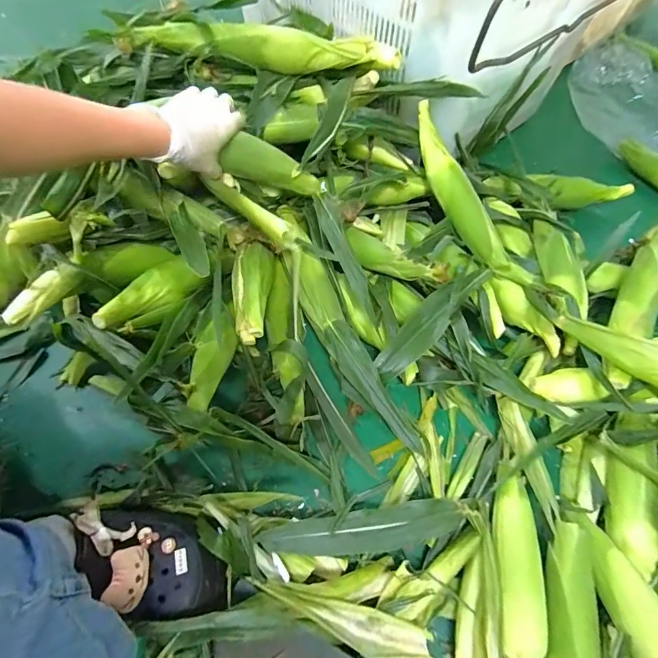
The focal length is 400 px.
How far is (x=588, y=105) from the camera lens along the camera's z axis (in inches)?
37.66

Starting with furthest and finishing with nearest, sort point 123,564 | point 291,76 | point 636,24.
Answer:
point 636,24 > point 291,76 > point 123,564

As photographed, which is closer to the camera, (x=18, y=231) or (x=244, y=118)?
(x=18, y=231)

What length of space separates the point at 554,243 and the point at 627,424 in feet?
0.97

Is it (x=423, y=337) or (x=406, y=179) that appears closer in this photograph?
(x=423, y=337)

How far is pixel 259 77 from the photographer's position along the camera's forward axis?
0.59m

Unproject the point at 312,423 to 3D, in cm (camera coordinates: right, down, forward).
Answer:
(-2.4, 13.3, 55.6)

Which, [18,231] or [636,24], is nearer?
[18,231]

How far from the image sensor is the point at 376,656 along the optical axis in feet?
1.39

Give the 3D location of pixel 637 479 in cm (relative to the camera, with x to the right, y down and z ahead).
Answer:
(38.3, 18.7, 49.0)

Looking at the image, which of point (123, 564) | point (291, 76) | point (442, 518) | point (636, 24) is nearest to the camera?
point (123, 564)

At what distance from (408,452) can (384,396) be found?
84 millimetres

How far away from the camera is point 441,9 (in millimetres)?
535

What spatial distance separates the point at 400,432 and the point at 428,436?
0.144 feet

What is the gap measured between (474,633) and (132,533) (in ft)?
1.28

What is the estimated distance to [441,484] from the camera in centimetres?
52.5

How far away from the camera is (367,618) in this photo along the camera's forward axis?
0.43 meters

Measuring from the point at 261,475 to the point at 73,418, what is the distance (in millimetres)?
281

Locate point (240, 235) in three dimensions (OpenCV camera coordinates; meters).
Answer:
(-0.131, -0.138, 0.584)

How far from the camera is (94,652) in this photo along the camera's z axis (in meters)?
0.30

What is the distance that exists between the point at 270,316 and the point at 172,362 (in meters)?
0.16

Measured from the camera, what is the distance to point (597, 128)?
922mm

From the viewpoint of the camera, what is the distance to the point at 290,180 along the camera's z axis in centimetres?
57.1
